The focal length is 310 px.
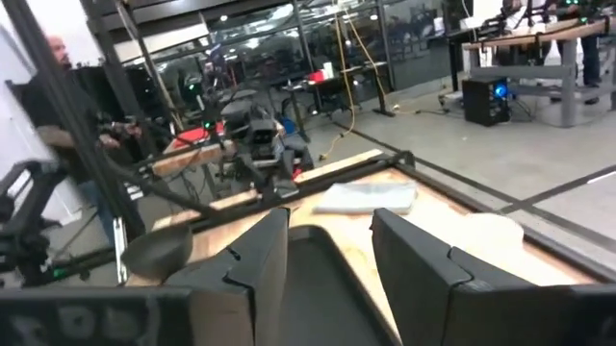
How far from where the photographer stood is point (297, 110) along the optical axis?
451.6cm

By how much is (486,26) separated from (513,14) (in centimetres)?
26.2

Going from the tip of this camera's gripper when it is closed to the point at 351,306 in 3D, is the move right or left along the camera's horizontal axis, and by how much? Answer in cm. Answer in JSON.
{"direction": "right", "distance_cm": 5.8}

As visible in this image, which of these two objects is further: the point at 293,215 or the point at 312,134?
the point at 312,134

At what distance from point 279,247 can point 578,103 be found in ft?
12.15

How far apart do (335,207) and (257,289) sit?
2.270ft

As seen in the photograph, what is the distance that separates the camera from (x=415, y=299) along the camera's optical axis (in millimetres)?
75

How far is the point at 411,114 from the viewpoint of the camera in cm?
431.6

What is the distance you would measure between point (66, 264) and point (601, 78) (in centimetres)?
402.3

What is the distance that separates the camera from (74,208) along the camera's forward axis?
360.5cm

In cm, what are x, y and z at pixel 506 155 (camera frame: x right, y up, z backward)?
(165.1, 13.7, -256.1)

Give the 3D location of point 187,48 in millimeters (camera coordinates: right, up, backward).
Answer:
(-1602, 1662, -4199)

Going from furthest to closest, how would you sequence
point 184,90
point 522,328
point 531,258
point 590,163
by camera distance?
1. point 184,90
2. point 590,163
3. point 531,258
4. point 522,328

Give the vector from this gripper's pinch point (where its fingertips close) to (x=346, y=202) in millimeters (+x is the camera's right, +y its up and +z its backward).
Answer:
(87, -54, -642)

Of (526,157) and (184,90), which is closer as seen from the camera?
(526,157)

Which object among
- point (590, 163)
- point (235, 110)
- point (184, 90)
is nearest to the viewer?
point (235, 110)

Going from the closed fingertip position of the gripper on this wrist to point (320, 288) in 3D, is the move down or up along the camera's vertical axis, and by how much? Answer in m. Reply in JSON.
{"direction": "down", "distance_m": 0.176}

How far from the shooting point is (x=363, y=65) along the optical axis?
14.756ft

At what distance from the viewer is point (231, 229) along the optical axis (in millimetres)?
806

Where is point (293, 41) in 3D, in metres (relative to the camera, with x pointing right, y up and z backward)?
(-0.188, 1.858, -4.466)

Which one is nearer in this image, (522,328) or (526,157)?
(522,328)

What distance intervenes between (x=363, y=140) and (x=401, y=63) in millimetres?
1864

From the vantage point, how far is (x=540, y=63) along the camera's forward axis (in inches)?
113.29

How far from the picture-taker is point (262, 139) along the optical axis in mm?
673

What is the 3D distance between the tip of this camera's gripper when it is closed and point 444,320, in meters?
0.05

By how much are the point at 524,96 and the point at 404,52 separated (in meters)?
2.11

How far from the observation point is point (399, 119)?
4.23m
